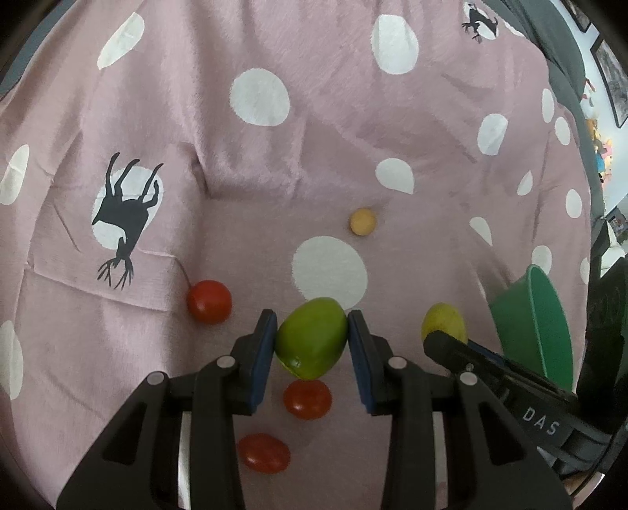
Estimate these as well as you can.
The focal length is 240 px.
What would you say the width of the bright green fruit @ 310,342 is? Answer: About 39 mm
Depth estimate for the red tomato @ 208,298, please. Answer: About 133 mm
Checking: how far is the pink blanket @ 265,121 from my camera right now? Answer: About 200 mm
